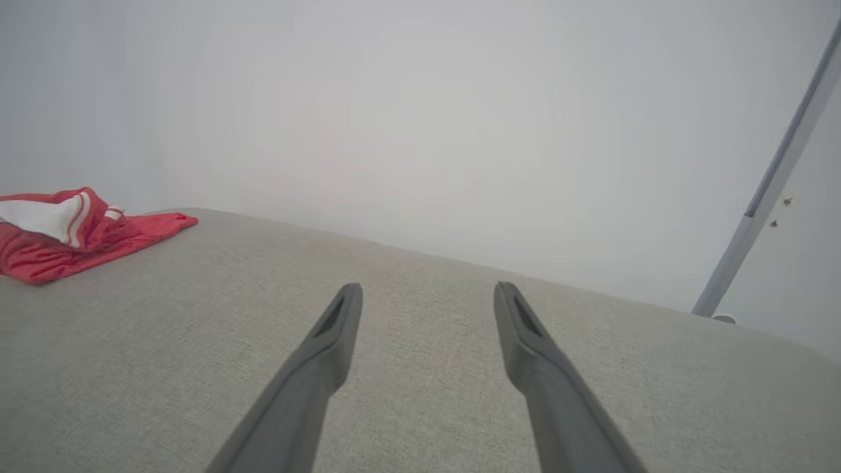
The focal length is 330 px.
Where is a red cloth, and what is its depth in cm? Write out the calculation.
Location: (100, 230)
Opposite edges: (93, 190), (100, 263)
Apparent size = √((100 - 93)² + (263 - 190)²) = 73 px
Real size ≈ 9.0 cm
Distance from the camera = focal length × real size / apparent size = 330 × 9.0 / 73 = 40.7 cm
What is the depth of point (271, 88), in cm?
60.4
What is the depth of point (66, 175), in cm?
70.1
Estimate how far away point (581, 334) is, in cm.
32.9
